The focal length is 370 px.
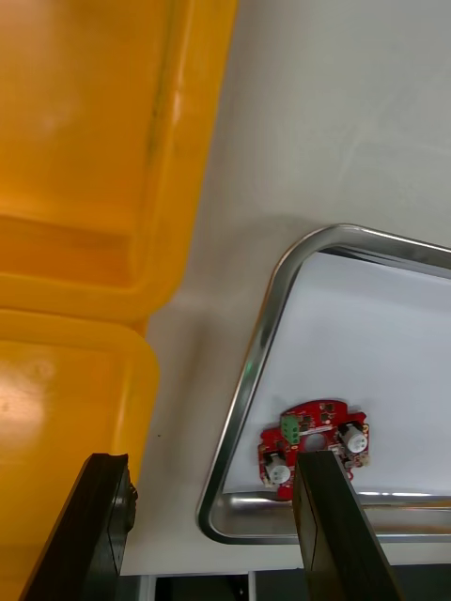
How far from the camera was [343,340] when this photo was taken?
10.30 inches

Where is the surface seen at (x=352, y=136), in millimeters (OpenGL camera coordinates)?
(78, 89, -210)

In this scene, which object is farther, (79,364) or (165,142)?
(79,364)

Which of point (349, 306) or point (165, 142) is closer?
point (165, 142)

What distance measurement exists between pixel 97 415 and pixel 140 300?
13.6cm

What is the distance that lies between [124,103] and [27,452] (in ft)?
0.78

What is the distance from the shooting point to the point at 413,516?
0.34m

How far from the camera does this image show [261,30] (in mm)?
182

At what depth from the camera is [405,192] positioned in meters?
0.23

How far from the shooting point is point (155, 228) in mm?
146

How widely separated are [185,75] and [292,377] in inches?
8.13

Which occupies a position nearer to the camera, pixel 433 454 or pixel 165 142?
pixel 165 142

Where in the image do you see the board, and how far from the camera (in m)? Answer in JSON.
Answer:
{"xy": [315, 439], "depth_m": 0.288}

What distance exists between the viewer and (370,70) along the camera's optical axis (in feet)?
0.65

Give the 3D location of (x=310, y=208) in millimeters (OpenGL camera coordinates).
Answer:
(57, 50, -223)

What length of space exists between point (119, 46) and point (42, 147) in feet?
0.20

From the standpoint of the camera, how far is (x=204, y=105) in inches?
5.15

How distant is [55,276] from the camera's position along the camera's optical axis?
15.4 cm
